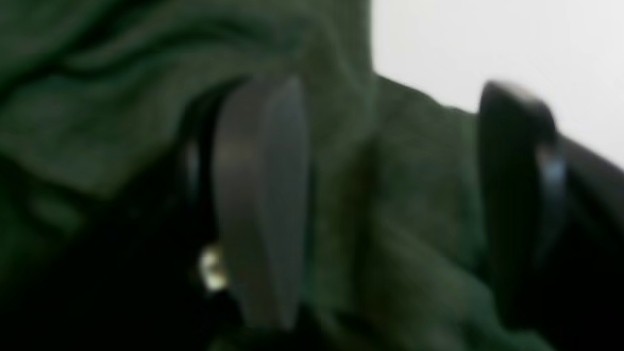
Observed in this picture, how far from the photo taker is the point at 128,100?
15.4 cm

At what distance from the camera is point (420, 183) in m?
0.14

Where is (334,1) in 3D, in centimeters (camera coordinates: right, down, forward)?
(0.6, -4.4, 14.9)

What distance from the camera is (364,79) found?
5.77 inches

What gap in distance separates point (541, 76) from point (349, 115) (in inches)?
2.24

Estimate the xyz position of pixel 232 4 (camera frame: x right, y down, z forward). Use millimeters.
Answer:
(-19, -43, 149)

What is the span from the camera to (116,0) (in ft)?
0.50

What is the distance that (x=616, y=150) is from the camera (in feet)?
0.50

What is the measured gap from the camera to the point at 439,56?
15.9 cm

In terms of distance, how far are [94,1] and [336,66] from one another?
0.06m

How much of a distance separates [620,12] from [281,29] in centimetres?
9.3

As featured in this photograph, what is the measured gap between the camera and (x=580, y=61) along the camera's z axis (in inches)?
6.04

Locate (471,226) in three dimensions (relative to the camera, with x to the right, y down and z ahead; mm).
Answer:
(40, 13, 141)

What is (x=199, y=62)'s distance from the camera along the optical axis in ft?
0.49

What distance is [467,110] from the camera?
143 millimetres
